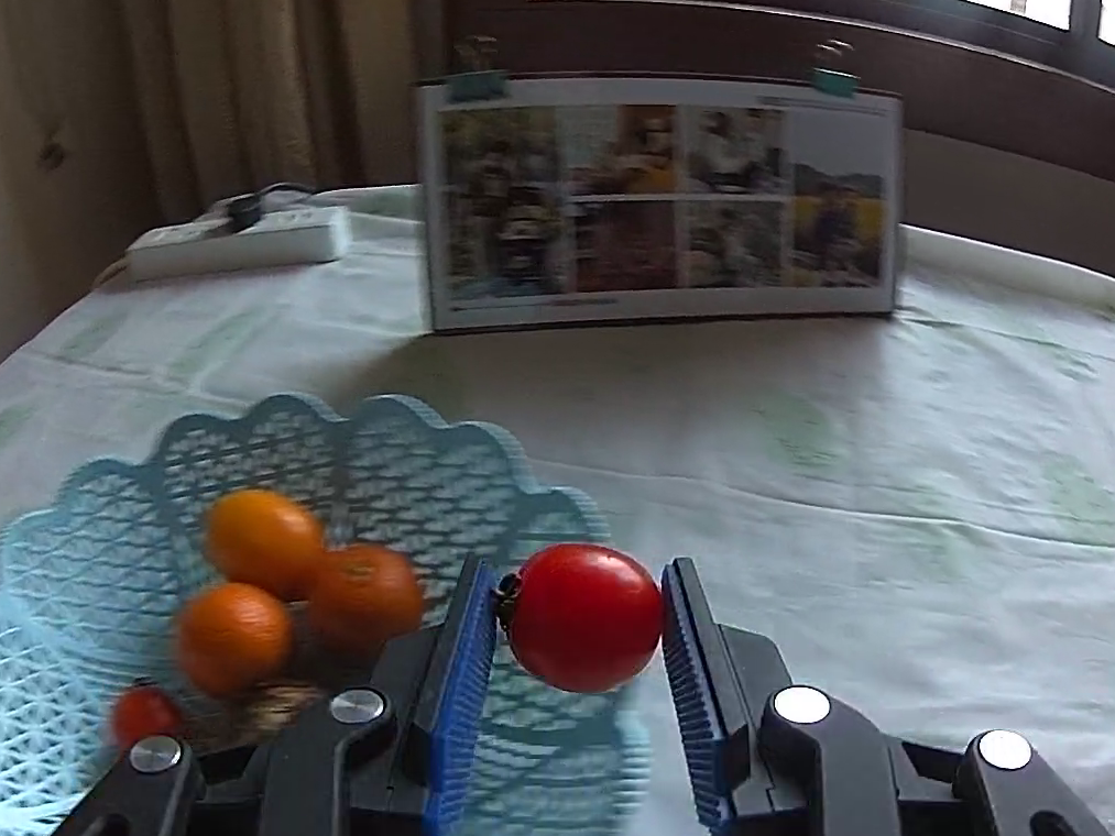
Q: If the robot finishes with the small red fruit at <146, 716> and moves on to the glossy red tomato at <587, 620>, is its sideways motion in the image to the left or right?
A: right
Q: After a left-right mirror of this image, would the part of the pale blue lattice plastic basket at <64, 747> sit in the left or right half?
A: right
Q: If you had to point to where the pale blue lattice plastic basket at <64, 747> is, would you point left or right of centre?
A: left
